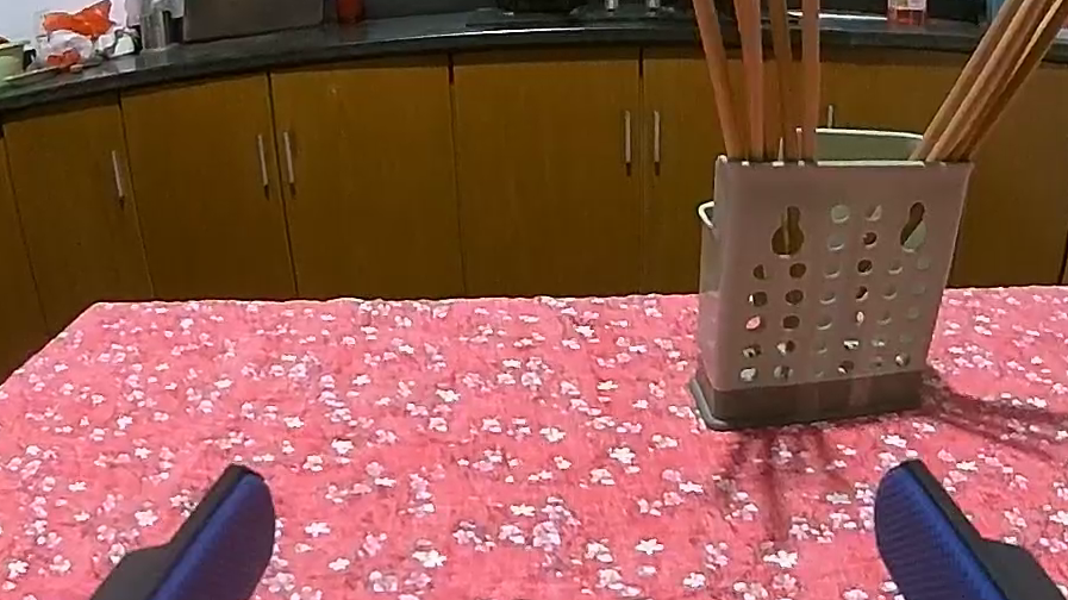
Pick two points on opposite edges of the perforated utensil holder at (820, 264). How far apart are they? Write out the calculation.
Physical span ~ 15.6 cm
Opposite edges: (824, 419), (837, 130)
Apparent span = sqrt((837 - 824)**2 + (419 - 130)**2) = 289 px
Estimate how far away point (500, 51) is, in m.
1.405
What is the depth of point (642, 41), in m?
1.416
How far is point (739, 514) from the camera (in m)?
0.311
